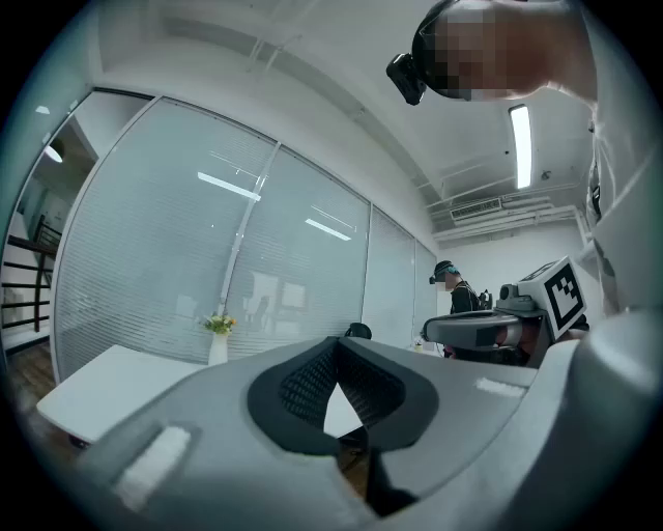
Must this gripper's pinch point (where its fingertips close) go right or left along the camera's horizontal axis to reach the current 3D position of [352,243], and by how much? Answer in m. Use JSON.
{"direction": "right", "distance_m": 0.165}

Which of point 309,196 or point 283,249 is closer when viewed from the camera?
point 283,249

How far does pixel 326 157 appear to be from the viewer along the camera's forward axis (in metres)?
1.315

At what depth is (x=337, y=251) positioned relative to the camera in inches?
49.41

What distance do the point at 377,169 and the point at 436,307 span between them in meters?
2.518

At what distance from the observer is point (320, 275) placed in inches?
44.86

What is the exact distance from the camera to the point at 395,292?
1.686 metres

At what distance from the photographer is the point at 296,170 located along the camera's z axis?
1.107 m

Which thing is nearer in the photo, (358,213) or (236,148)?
(236,148)

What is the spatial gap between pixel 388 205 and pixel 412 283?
1082mm

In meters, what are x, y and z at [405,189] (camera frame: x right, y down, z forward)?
(1.164, -1.179, 2.251)

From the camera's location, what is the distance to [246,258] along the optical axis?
842 millimetres

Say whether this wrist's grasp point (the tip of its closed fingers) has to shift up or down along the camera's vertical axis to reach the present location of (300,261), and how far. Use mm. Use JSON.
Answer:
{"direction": "up", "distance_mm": 58}

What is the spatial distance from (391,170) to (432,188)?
99.0 cm

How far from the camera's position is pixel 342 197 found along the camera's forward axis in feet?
4.480

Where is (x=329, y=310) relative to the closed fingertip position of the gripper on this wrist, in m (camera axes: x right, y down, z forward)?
(-0.032, 0.311, 1.043)

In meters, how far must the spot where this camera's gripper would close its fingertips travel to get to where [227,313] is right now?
0.899

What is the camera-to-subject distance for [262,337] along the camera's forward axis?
845mm

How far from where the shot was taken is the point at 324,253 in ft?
3.873

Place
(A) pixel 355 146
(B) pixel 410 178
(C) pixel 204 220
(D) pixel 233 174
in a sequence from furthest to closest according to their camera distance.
(B) pixel 410 178
(A) pixel 355 146
(D) pixel 233 174
(C) pixel 204 220

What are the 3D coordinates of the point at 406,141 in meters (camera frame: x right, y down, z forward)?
(1.011, -1.669, 1.720)

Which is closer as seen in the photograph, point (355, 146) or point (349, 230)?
point (349, 230)

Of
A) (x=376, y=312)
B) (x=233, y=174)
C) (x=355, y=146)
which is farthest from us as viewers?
(x=355, y=146)

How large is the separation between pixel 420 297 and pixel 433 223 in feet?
5.801

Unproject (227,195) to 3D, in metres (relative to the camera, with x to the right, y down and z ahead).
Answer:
(-0.632, -0.401, 0.790)

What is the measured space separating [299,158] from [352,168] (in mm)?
638

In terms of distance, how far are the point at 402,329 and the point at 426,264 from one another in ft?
3.992
